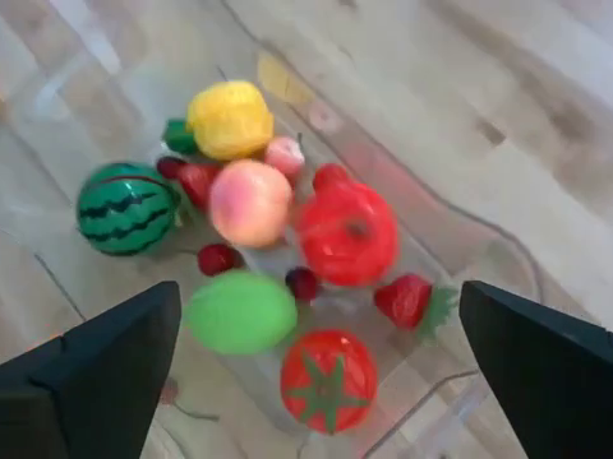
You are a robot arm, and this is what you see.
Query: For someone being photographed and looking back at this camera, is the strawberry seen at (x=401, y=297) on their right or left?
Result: Left
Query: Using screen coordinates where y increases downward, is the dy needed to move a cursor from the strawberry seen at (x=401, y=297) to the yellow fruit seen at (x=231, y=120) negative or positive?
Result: Negative
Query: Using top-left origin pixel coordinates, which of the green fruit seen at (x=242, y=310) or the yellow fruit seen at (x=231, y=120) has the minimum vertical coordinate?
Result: The yellow fruit
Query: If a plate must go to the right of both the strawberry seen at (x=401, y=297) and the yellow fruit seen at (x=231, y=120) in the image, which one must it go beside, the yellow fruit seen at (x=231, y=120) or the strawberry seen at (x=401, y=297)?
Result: The strawberry
